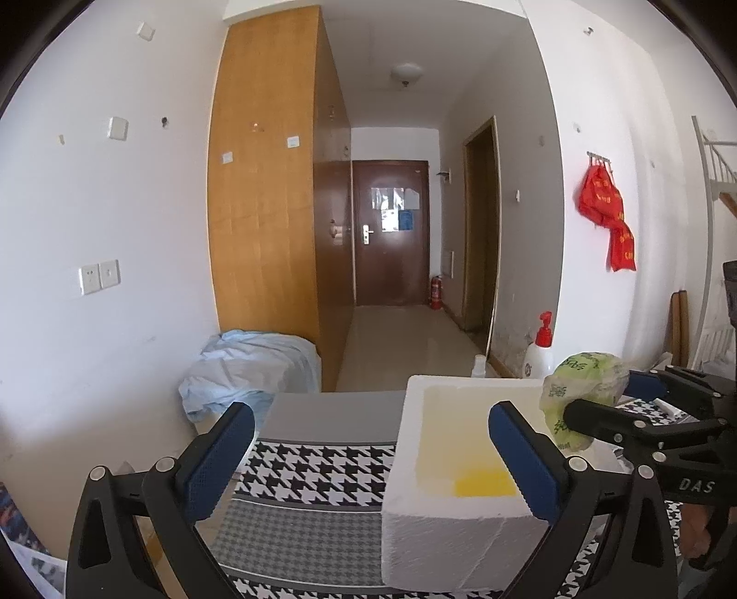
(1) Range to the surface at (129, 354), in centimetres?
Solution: 73.4
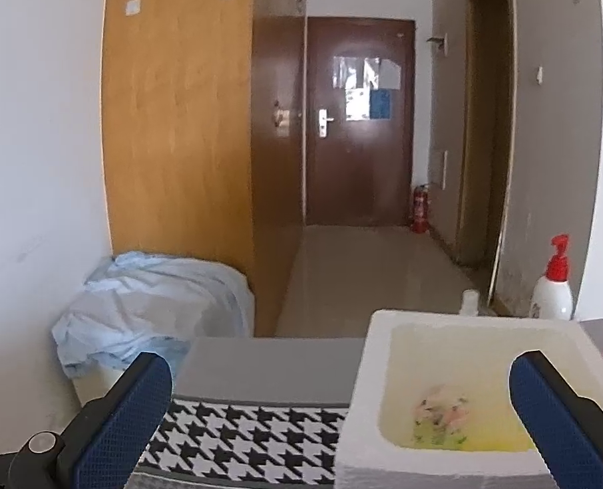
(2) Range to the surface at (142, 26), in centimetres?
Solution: 125.7
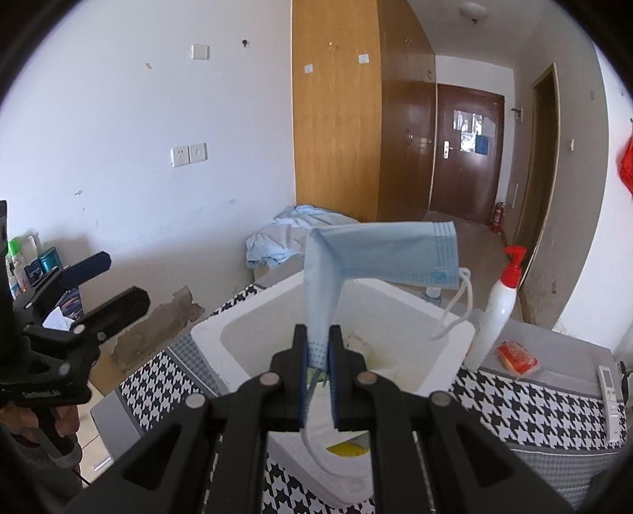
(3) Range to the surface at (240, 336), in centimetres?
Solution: 19.9
